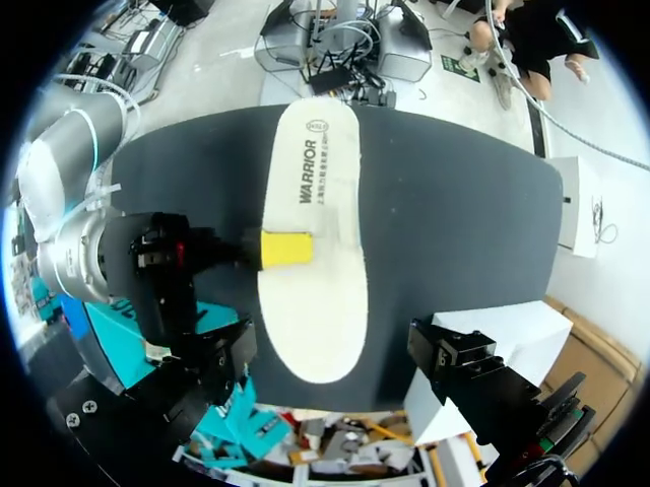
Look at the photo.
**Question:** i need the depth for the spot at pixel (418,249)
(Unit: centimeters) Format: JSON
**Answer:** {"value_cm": 34.2}

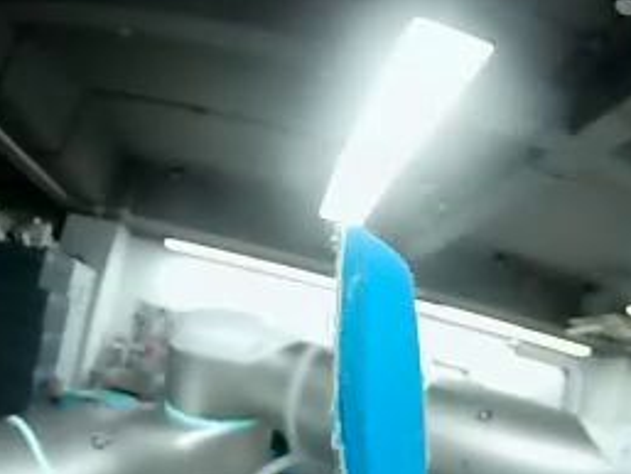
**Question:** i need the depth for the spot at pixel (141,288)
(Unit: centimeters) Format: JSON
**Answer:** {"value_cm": 688.1}

